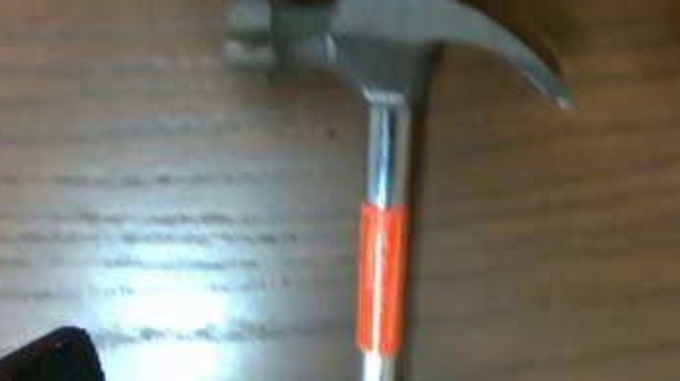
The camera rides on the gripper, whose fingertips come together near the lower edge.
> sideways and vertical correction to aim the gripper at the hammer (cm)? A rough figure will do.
Left 0 cm, up 4 cm
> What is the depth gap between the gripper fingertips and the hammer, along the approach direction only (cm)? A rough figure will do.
5 cm
